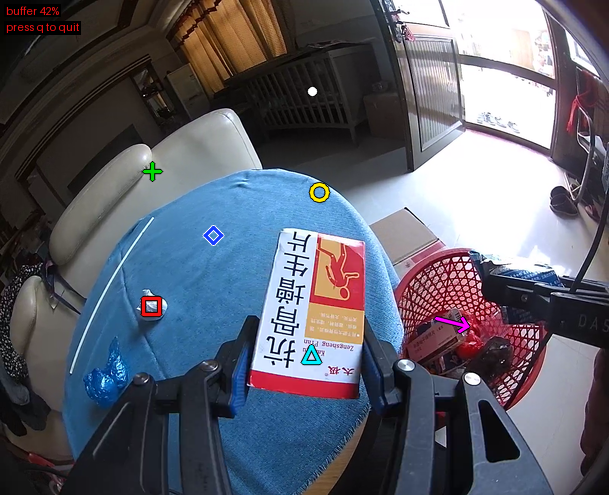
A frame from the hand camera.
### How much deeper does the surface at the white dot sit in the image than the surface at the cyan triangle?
The additional distance from the camera to the surface at the white dot, beyond the surface at the cyan triangle, is 144.8 cm.

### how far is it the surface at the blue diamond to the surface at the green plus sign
Straight-line distance, the surface at the blue diamond to the surface at the green plus sign: 46.6 cm.

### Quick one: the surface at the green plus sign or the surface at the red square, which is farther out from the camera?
Of the pair the surface at the red square and the surface at the green plus sign, the one farther out is the surface at the green plus sign.

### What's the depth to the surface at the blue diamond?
The range from the camera to the surface at the blue diamond is 43.2 cm.

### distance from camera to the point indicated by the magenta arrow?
The camera sees the point indicated by the magenta arrow at a depth of 26.2 cm.

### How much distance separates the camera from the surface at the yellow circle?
Looking through the camera, the surface at the yellow circle is about 40.2 cm away.

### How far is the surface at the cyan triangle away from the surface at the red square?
The actual distance between the surface at the cyan triangle and the surface at the red square is close to 33.6 cm.

